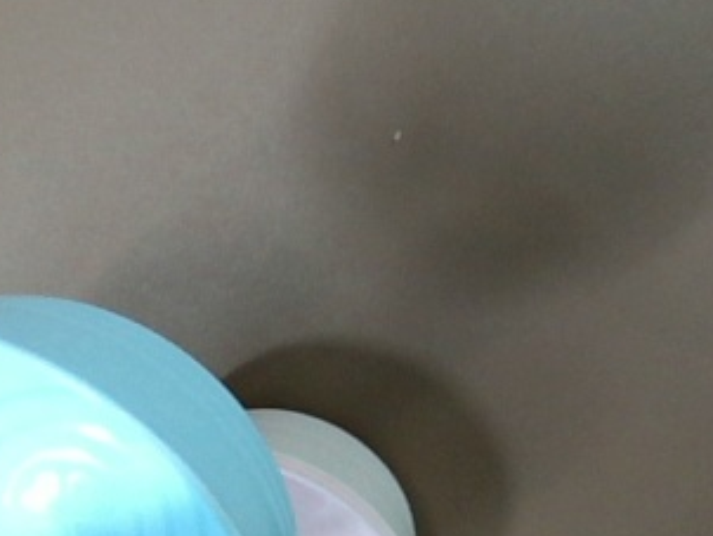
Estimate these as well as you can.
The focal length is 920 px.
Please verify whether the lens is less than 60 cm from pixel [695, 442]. yes
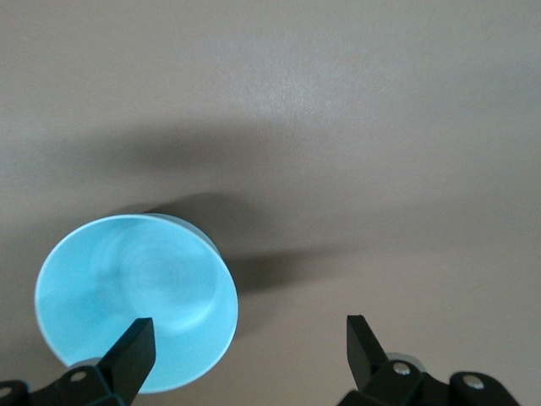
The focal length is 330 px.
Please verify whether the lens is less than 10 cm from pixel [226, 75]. no
